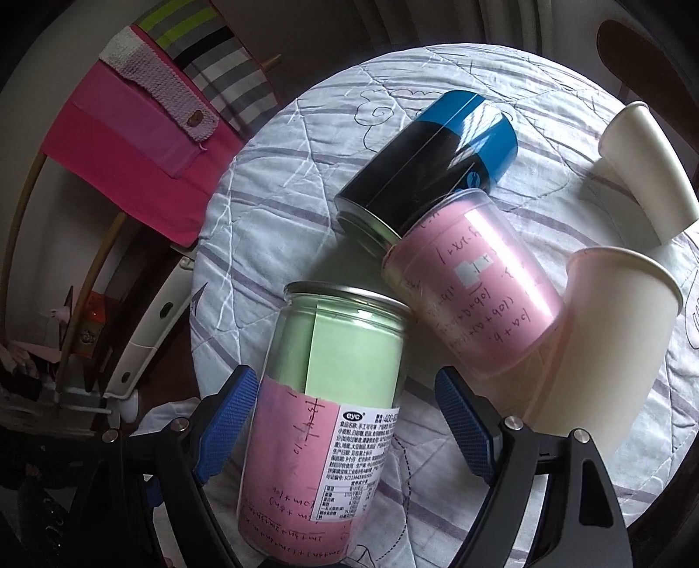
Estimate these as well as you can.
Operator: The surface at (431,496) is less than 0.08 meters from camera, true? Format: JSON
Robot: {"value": false}
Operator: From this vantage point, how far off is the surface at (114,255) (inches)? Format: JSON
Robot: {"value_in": 40.0}
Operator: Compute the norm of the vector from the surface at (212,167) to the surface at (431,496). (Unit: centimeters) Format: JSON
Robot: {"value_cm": 101.7}
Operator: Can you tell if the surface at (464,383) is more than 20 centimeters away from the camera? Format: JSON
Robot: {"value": false}
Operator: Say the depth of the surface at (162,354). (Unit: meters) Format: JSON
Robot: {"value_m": 1.266}
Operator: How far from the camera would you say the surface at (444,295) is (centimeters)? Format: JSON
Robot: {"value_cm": 10.0}
